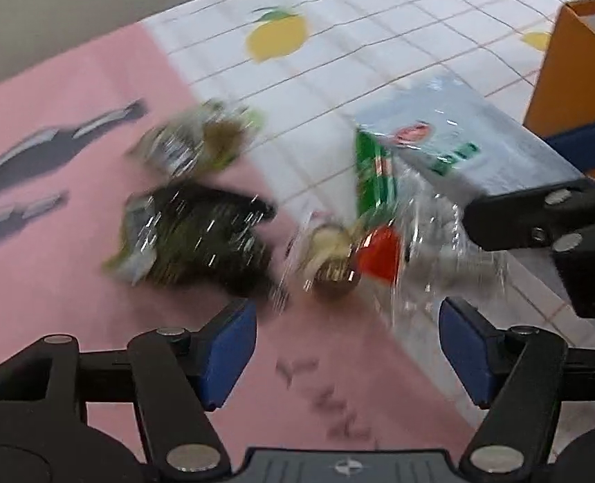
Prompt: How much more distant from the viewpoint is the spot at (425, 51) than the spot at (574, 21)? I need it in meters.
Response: about 0.160 meters

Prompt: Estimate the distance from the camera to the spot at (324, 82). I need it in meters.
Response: about 0.349 meters

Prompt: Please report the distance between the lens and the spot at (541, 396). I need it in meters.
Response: about 0.074 meters

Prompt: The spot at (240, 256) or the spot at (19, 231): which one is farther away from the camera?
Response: the spot at (19, 231)

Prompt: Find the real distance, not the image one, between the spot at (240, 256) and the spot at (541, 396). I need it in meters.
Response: about 0.184 meters

